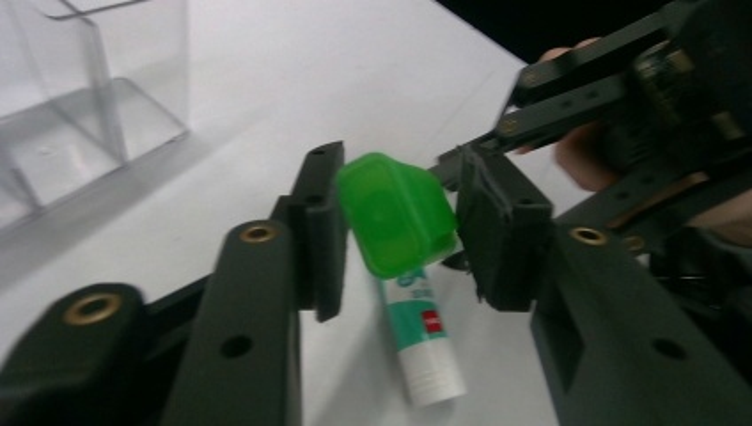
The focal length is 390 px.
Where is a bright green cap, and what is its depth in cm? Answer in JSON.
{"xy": [396, 205], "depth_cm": 8.6}
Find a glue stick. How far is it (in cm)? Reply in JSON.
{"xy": [435, 380], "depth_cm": 16.6}
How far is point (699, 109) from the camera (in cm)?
13.8
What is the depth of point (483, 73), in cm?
39.9
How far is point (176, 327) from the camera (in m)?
0.065
